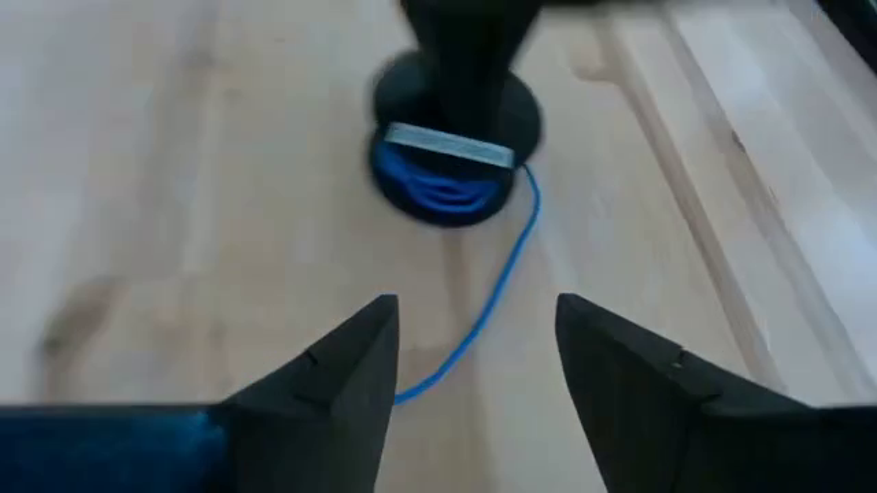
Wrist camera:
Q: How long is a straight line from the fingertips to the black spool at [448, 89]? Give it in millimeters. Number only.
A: 85
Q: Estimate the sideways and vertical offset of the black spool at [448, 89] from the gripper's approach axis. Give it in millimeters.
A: 7 to the left and 53 up
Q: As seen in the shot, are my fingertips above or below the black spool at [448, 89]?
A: below
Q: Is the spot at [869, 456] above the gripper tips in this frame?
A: no
